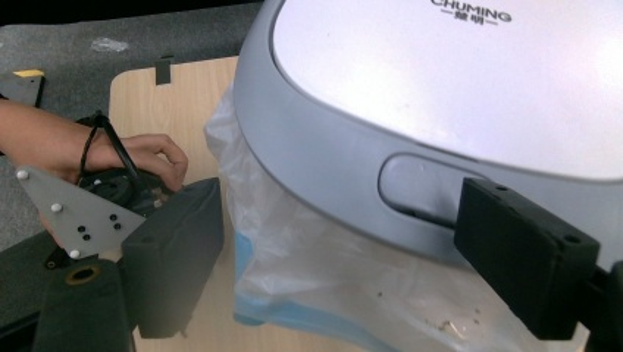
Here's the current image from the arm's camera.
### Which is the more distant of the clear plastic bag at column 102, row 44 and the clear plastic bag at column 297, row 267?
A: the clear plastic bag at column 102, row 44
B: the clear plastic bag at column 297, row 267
A: the clear plastic bag at column 102, row 44

